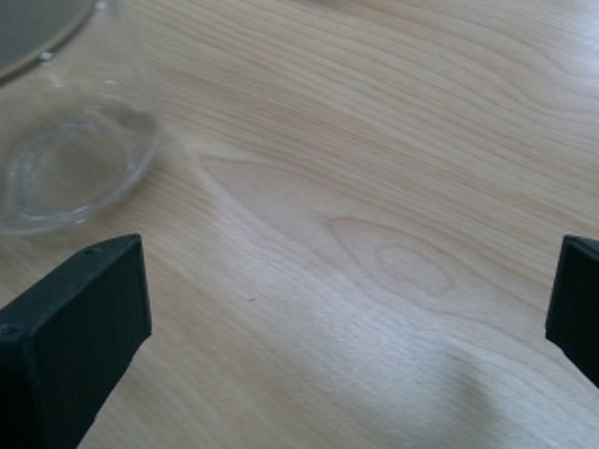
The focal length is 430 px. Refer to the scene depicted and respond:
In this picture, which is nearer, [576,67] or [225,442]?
[225,442]

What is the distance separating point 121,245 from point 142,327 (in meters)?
0.017

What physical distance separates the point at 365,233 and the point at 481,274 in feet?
0.128

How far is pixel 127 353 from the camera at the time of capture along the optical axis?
0.257 ft

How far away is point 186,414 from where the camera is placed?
0.384ft

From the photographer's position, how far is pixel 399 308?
0.130 meters

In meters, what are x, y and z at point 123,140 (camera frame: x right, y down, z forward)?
(-0.071, -0.034, 0.173)

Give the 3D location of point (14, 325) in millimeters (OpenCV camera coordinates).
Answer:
(-38, 13, 57)

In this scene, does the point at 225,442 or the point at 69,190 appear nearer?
the point at 225,442

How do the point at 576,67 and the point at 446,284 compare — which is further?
the point at 576,67

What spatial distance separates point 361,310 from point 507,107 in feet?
0.351

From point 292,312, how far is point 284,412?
29mm

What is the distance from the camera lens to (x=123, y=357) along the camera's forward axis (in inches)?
3.03

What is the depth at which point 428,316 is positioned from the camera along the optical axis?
12.8 centimetres

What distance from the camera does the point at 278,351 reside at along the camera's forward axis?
125 mm

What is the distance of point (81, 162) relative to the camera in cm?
16.7

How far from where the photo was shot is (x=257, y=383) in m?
0.120

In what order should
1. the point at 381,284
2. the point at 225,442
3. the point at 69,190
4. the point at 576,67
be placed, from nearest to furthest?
the point at 225,442 → the point at 381,284 → the point at 69,190 → the point at 576,67

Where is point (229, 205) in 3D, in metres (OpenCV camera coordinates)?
(-0.025, -0.007, 0.153)

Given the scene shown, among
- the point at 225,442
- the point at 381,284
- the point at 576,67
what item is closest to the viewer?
the point at 225,442

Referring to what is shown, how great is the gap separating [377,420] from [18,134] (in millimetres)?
168

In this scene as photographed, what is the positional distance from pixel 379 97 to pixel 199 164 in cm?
7.9

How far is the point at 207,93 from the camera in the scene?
18.5cm
